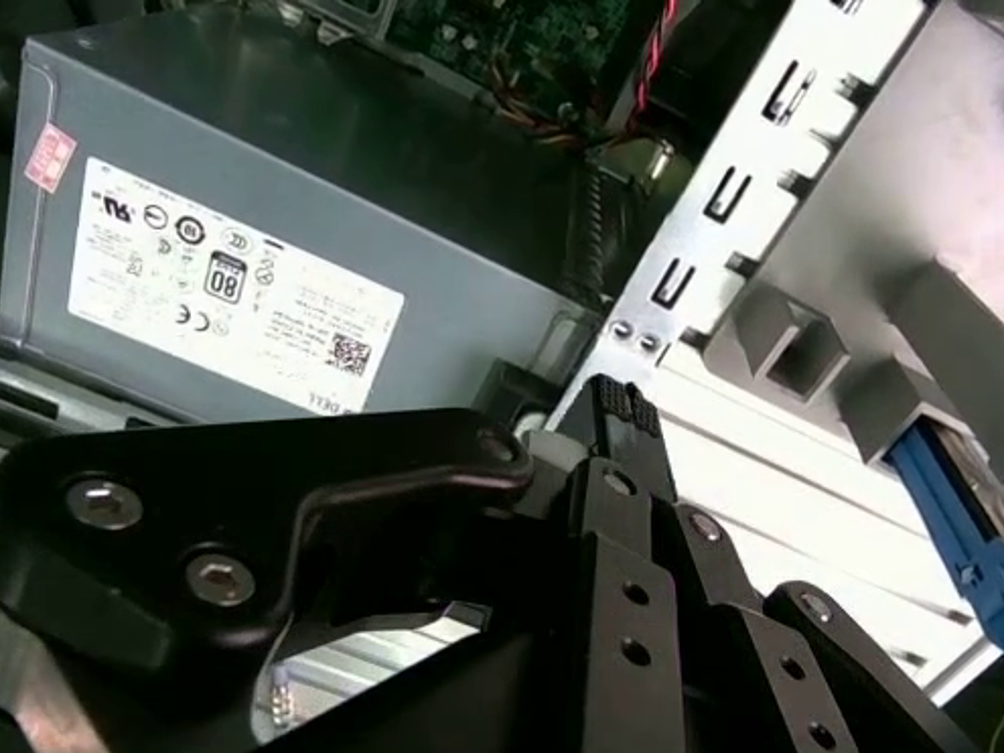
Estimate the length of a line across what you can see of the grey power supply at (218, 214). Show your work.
Actual span ≈ 13.7 cm
Edge pixels: (12, 195), (570, 248)
Span in the image = √((570 − 12)² + (248 − 195)²) = 561 px
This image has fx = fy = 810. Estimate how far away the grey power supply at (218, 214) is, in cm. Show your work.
Distance from the camera = focal length × actual span ÷ span in the image = 810 × 13.7 ÷ 561 = 19.8 cm
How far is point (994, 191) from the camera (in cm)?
32.6
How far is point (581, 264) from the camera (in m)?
0.22
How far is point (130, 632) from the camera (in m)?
0.07
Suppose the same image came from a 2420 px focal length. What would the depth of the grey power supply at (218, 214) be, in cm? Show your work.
Distance from the camera = focal length × actual span ÷ span in the image = 2420 × 13.7 ÷ 561 = 59.1 cm
